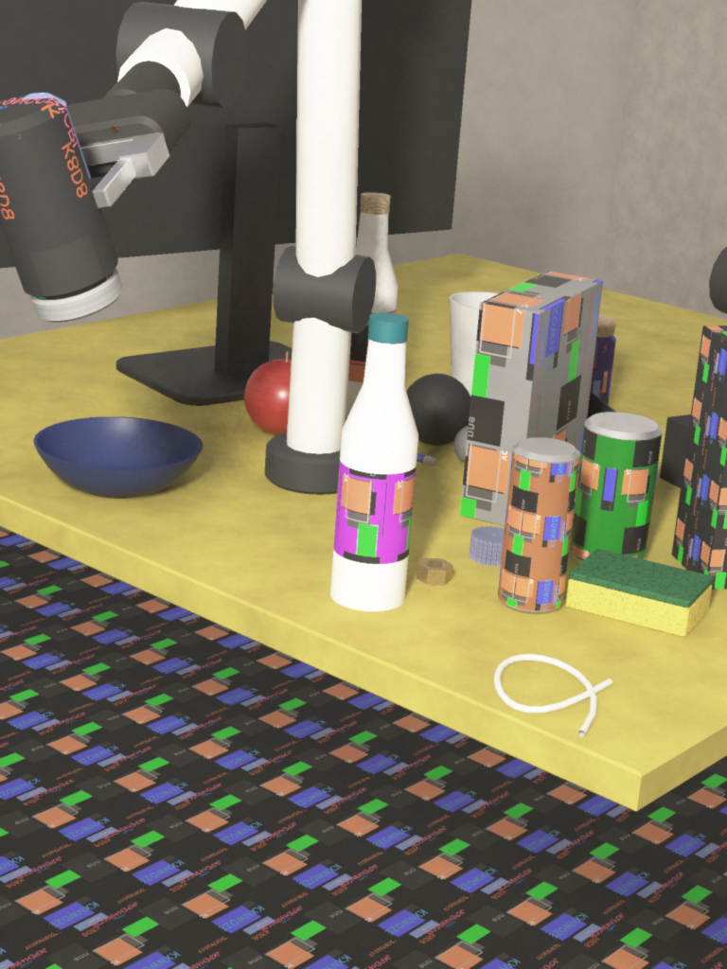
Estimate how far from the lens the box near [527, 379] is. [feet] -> about 5.2 ft
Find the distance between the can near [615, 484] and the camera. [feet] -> about 5.0 ft
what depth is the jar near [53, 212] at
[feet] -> about 3.5 ft
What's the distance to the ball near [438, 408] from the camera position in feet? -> about 5.9 ft
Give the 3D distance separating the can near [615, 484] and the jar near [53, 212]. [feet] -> about 2.0 ft
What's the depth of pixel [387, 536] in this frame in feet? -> about 4.6 ft
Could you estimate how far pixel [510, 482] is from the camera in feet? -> about 4.7 ft
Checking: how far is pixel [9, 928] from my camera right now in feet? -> about 8.6 ft
